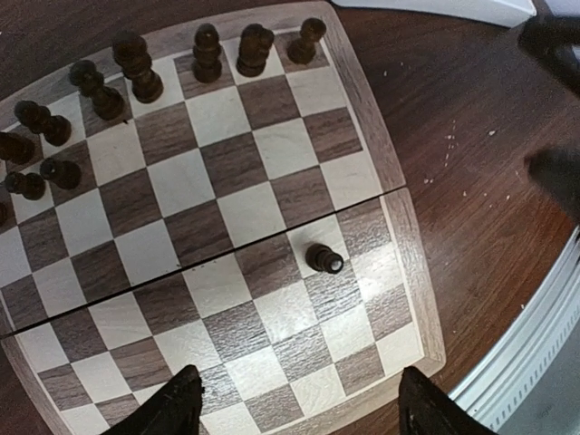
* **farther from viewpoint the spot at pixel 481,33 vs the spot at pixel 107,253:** the spot at pixel 481,33
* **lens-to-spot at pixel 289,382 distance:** 0.170m
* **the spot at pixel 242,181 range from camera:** 0.162m
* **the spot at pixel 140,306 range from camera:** 0.148m
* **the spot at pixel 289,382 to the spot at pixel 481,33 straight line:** 0.378m
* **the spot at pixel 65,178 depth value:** 0.126m
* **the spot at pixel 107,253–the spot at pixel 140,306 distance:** 0.034m
